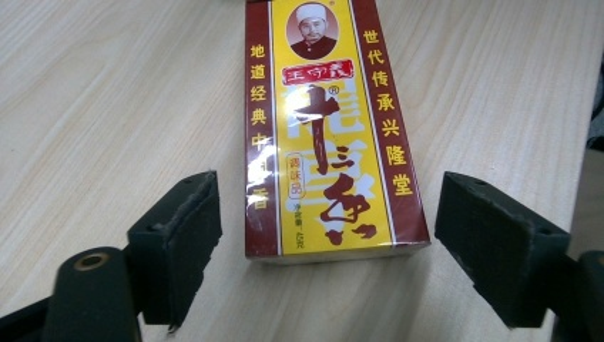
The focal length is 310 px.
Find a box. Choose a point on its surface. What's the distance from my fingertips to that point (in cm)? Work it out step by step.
Where the fingertips would meet: pixel (328, 191), depth ≈ 11.4 cm
Box: pixel (334, 210), depth ≈ 10.2 cm
Forward = object depth - fingertip depth = 10.2 - 11.4 = -1.2 cm
Right of the fingertips ≈ 0.1 cm
Down from the fingertips ≈ 0.5 cm
Distance = √(forward² + right² + down²) = √((-1.2)² + 0.1² + 0.5²) = 1.3 cm
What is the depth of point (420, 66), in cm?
14.7
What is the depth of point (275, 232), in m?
0.10
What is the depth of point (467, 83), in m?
0.14
